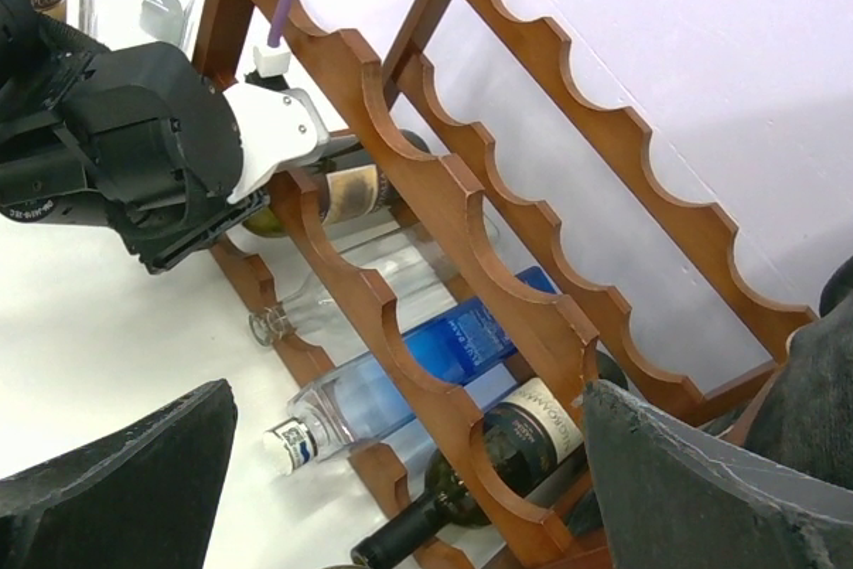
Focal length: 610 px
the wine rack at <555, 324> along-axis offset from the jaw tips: 11.1 centimeters.
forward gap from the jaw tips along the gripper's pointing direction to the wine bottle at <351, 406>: 13.8 centimeters.
